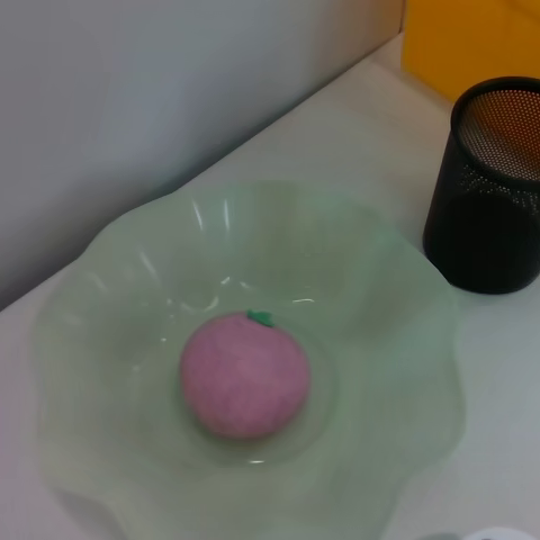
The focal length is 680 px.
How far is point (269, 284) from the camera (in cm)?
42.8
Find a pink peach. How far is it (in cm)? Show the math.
Location: (244, 375)
Edges: (197, 329), (287, 422)
Size in the image = sqrt((287 - 197)^2 + (422 - 329)^2) = 129 px
Real size ≈ 6.6 cm
Distance = focal length * real size / size in the image = 680 * 6.6 / 129 = 34.8 cm
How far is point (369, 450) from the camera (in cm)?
36.4
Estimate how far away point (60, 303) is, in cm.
36.5
